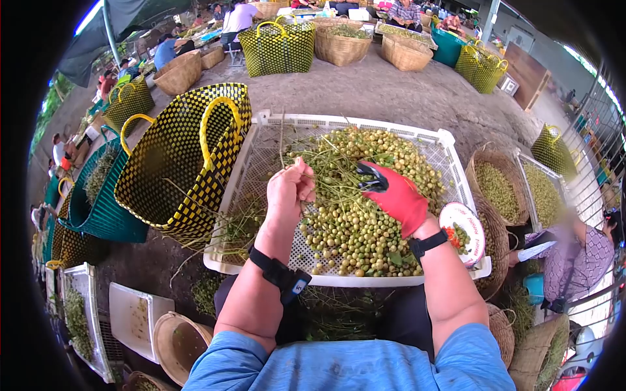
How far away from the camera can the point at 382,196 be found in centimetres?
36.0

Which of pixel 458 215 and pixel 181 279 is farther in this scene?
pixel 181 279

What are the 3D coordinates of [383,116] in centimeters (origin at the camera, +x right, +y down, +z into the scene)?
(36.7, -64.2, 134.2)

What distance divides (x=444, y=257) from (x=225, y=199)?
54.9cm

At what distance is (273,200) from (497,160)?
1.465 meters

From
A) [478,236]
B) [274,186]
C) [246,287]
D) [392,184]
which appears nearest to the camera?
[246,287]

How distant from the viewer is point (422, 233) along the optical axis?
328 millimetres

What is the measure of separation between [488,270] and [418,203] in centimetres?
37.4

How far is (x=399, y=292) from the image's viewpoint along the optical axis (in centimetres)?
74.7

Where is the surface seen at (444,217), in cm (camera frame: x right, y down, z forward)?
(34.9, 4.3, 56.5)

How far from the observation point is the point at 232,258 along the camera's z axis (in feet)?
1.585

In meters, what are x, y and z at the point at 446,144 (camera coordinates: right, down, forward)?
(0.472, -0.249, 0.717)

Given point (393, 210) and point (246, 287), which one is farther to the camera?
point (393, 210)

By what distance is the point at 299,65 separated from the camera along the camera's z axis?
1457mm

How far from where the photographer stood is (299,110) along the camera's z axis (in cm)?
129.6

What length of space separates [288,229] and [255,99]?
1.535m

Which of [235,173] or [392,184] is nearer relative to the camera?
[392,184]

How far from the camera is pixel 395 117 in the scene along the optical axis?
4.312 feet

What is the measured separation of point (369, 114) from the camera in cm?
128.8

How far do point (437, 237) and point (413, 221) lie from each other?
0.181 feet

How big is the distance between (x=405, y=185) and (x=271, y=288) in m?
0.285

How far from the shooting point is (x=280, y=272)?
29.3 cm

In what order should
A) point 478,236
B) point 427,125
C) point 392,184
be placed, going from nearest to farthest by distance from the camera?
point 392,184, point 478,236, point 427,125
